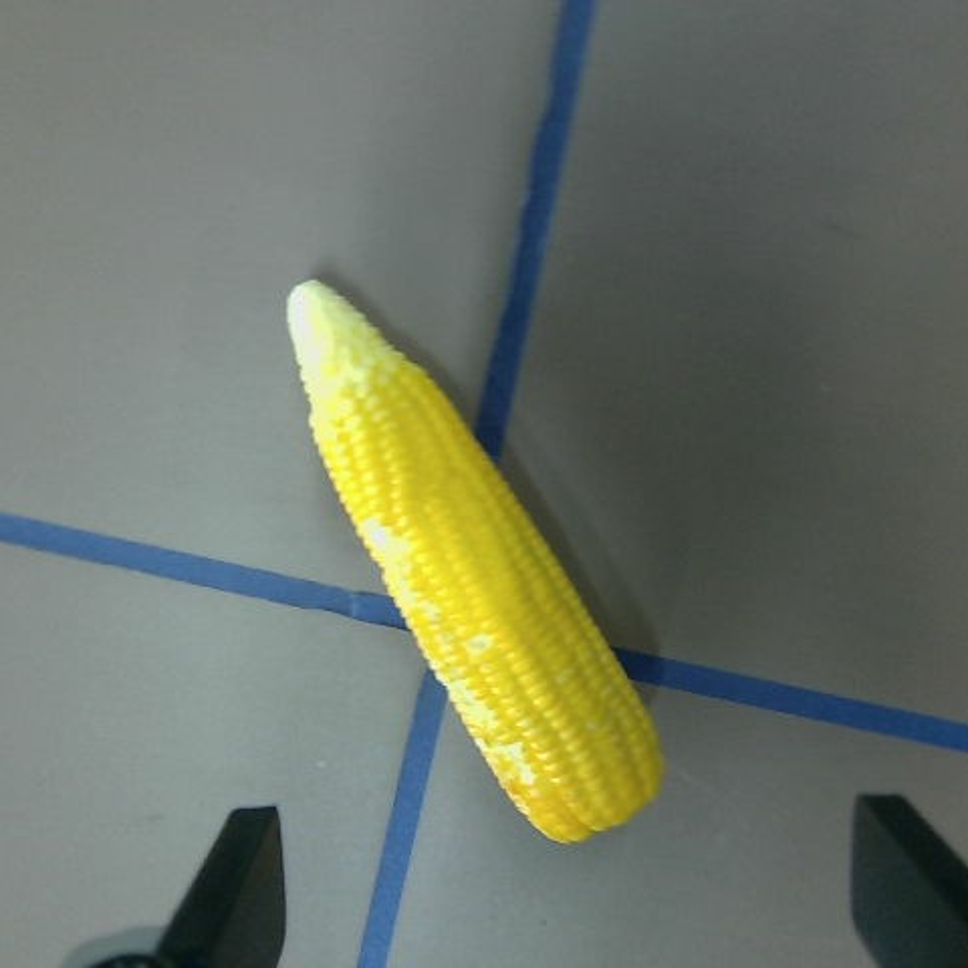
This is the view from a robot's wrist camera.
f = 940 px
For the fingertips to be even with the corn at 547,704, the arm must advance 4.2 inches.
